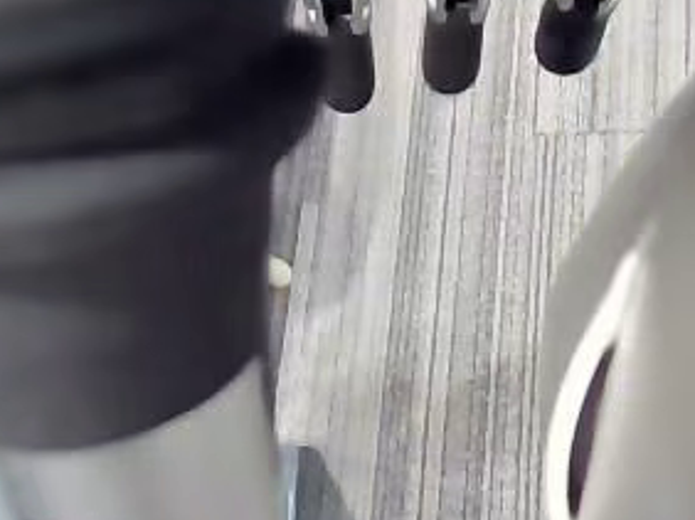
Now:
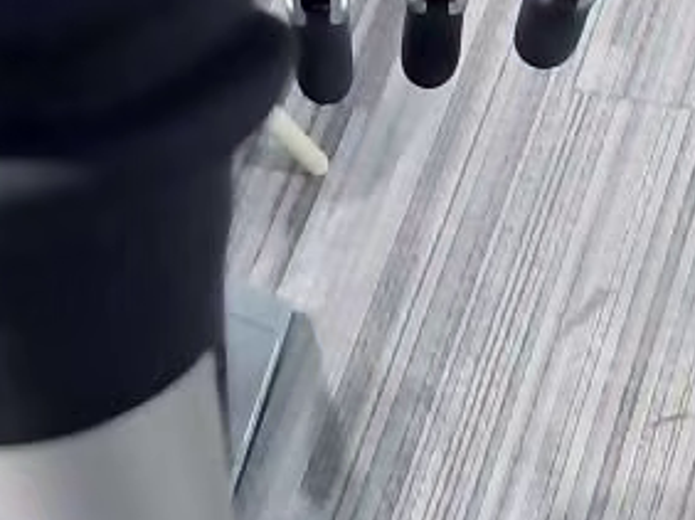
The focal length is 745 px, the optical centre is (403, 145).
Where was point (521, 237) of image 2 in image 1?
[526, 308]
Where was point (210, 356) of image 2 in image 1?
on the gripper
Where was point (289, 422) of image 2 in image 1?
out of view
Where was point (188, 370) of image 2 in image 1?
on the gripper
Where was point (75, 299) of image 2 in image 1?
on the gripper
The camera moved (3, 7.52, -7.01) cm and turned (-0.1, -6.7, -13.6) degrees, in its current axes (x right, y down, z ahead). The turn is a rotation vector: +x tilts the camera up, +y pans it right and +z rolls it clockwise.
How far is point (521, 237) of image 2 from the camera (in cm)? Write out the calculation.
Same point in image 1: (526, 308)
Lens distortion: small
Corrected for the turn = (526, 308) rotated by (0.1, 6.7, 13.6) degrees = (574, 346)
Disparity in y = 346 - 237 = 109 px
Pixels from centre = 346 - 145 = 201 px
Depth = (focal length * move down - pixels from centre * move ahead) / disparity = (745 * 7.52 - 201 * (-7.01)) / 109 = (5602.4 - (-1409.01)) / 109 = 7011.41 / 109 = 64.3 cm
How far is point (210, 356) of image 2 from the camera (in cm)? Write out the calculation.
Same point in image 1: it moves with the camera, so can't triangulate
Estimated depth: about 7.9 cm
